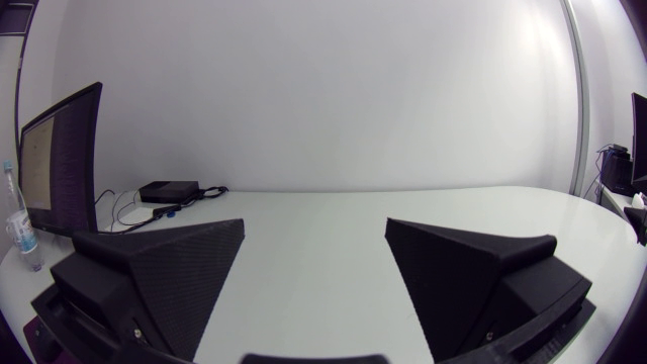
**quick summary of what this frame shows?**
A gripper's two black fingers are over a mostly bare white table against a white wall, with a monitor, a bottle and a small black box with cables on the left.

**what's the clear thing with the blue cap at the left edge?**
a plastic bottle

**what is distance between the black power brick near (169, 190) and the surface at (336, 54)
Use cm.**
Around 76.0 cm.

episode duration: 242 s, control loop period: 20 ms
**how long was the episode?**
The episode lasted 242 s.

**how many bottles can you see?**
There is one bottle.

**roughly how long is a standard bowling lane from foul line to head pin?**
about 18 m (60 ft)

**Give the depth of the black power brick near (169, 190) relative to the camera. Use cm.**
Around 71.5 cm.

